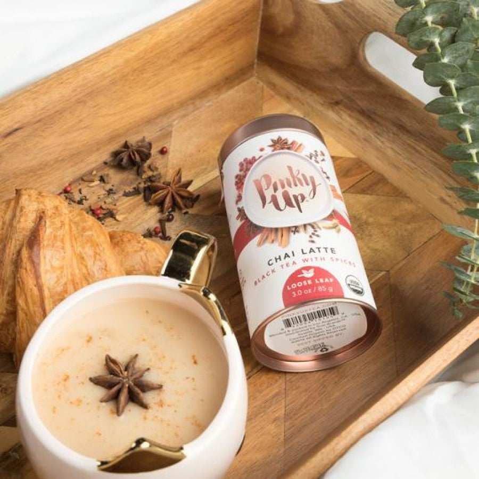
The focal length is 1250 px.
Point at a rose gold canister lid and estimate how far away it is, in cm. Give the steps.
Location: (264, 128)
Endpoints: (223, 143), (310, 122)
Span in pixels = sqrt((310 - 223)^2 + (143 - 122)^2) = 89 px
Actual span ≈ 5.4 cm
Depth = focal length * actual span / span in pixels = 1250 * 5.4 / 89 = 75.8 cm
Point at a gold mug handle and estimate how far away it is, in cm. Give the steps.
Location: (191, 258)
Endpoints: (176, 279), (207, 234)
Span in pixels = sqrt((207 - 176)^2 + (279 - 234)^2) = 55 px
Actual span ≈ 2.8 cm
Depth = focal length * actual span / span in pixels = 1250 * 2.8 / 55 = 63.6 cm
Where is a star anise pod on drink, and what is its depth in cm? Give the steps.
Location: (124, 383)
Endpoints: (90, 377), (160, 388)
Span in pixels = sqrt((160 - 90)^2 + (388 - 377)^2) = 71 px
Actual span ≈ 3.4 cm
Depth = focal length * actual span / span in pixels = 1250 * 3.4 / 71 = 59.9 cm
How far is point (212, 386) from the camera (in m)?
0.605
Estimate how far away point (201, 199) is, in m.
0.793
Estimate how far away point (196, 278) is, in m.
0.638
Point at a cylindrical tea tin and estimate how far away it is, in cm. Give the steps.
Location: (295, 246)
Endpoints: (263, 116), (325, 368)
Span in pixels = sqrt((325 - 263)^2 + (368 - 116)^2) = 260 px
Actual span ≈ 14.8 cm
Depth = focal length * actual span / span in pixels = 1250 * 14.8 / 260 = 71.2 cm
